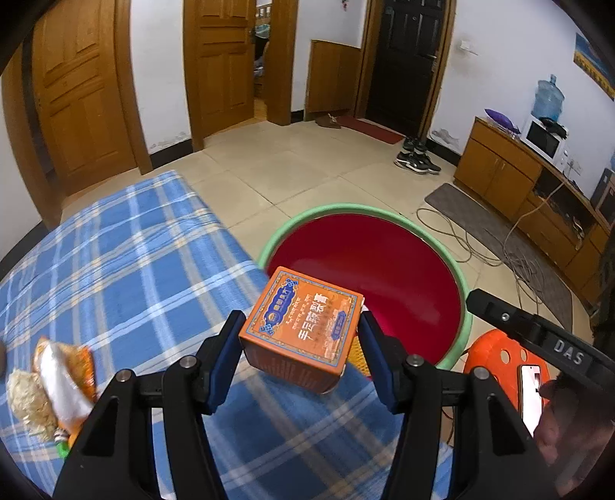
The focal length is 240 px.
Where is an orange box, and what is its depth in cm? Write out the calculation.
Location: (302, 327)
Edges: (250, 312), (351, 347)
Apparent span = sqrt((351 - 250)^2 + (347 - 312)^2) = 107 px
Physical span ≈ 4.8 cm
Depth = focal length * physical span / apparent span = 240 * 4.8 / 107 = 10.8 cm
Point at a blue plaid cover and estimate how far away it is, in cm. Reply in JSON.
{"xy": [127, 262], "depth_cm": 20.8}
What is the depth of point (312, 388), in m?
0.112
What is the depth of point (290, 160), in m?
1.524
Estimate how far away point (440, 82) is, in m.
1.498
